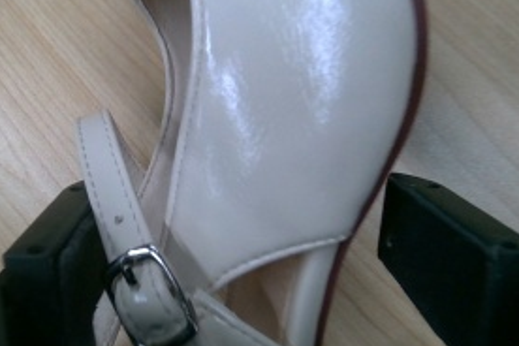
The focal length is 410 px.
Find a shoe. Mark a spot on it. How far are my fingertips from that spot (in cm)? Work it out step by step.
Where the fingertips would meet: pixel (246, 194), depth ≈ 11.2 cm
Shoe: pixel (290, 23), depth ≈ 7.2 cm
Ahead = object depth - fingertip depth = 7.2 - 11.2 = -4.0 cm
Right of the fingertips ≈ 0.5 cm
Down from the fingertips ≈ -3.2 cm
Total distance = sqrt(ahead^2 + right^2 + down^2) = sqrt((-4.0)^2 + 0.5^2 + (-3.2)^2) = 5.1 cm
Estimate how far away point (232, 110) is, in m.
0.07
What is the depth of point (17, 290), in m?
0.06
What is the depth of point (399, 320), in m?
0.13
